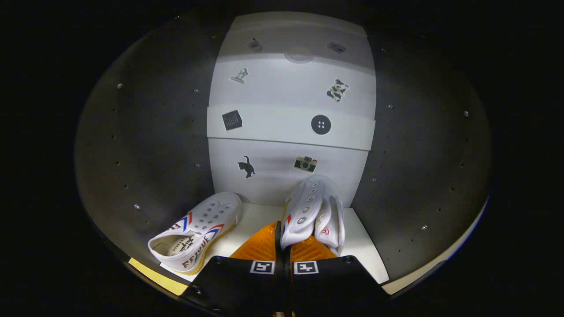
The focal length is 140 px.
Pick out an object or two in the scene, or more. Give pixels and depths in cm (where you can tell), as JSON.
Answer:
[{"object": "round button", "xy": [320, 124], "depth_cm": 25.9}, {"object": "shoe cabinet", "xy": [145, 145]}, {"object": "cabinet floor", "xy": [253, 220], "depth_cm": 25.9}, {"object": "white canvas shoe", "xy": [310, 209]}, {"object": "black cat", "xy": [247, 167], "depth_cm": 29.5}]

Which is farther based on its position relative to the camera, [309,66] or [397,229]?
[309,66]

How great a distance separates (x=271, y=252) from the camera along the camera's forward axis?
0.085m

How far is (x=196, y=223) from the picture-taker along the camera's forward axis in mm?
176

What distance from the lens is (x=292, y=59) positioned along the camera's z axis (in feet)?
0.700

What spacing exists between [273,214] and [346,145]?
220mm

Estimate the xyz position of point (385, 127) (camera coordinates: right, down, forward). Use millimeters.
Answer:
(182, -77, 210)

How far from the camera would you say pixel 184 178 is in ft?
0.665

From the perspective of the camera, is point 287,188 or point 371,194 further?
point 287,188

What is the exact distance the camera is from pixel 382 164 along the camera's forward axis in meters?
0.222

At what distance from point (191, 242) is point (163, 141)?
16.9 centimetres

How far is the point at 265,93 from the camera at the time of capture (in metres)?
0.242

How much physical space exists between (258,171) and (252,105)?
0.152 metres

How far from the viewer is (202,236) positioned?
0.489 ft

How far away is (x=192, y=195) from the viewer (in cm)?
22.8

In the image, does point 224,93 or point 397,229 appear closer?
point 397,229

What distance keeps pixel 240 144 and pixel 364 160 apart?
26.4 cm

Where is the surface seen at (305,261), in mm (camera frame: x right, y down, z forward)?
(12, 67, 67)
